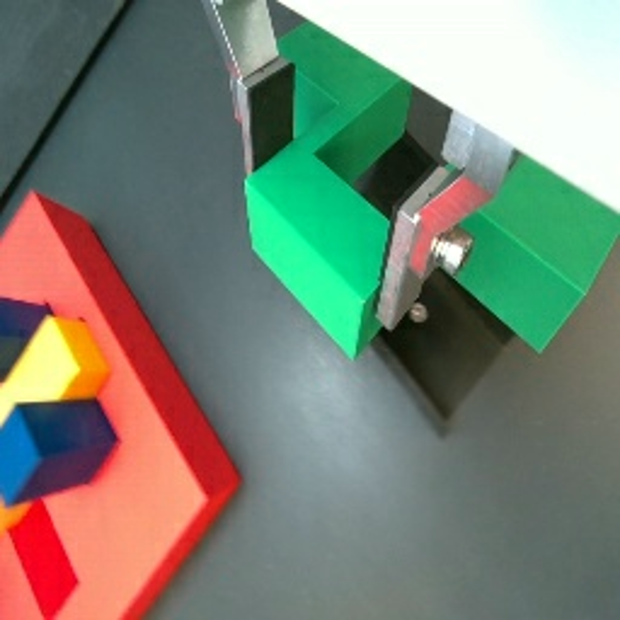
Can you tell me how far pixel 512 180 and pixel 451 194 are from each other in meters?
0.081

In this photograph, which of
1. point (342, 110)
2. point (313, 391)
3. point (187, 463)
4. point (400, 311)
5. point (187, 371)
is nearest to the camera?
point (400, 311)

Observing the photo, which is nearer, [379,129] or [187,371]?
[379,129]

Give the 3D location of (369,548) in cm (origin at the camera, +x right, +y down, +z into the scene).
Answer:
(4.4, 11.7, 24.9)

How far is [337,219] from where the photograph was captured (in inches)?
6.18

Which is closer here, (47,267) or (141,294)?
(47,267)

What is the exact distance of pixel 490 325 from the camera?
9.27 inches

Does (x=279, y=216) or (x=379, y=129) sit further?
(x=379, y=129)

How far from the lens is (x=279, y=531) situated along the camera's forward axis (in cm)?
26.7

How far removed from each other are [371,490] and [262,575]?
0.091 meters

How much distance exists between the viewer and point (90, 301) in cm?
26.7

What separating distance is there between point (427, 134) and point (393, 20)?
8.63 inches

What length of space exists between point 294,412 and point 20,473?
16.2 cm

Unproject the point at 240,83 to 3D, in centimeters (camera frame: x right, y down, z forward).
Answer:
(-2.4, -6.8, 14.9)

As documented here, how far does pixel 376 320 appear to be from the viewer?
0.523 ft

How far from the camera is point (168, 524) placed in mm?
233

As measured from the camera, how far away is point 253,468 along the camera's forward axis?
0.277 m

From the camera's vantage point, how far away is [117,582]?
23.8cm

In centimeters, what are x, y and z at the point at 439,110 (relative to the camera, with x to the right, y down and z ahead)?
(9.7, -10.8, 26.7)

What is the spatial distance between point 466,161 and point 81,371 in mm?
232

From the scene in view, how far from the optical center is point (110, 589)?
23.9cm

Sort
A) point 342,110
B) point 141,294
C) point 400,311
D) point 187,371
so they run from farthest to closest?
point 141,294, point 187,371, point 342,110, point 400,311

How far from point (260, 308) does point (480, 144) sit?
0.208 meters
